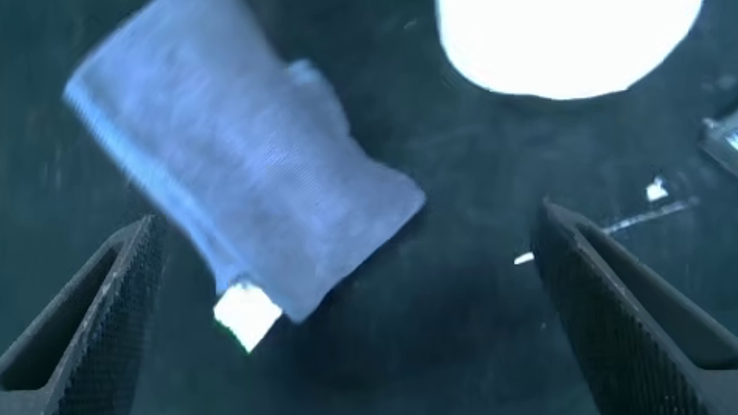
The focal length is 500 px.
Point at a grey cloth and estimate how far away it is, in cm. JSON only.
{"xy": [216, 122], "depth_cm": 19.0}
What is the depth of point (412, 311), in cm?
25.9
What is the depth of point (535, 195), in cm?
25.4
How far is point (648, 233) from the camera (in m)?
0.265
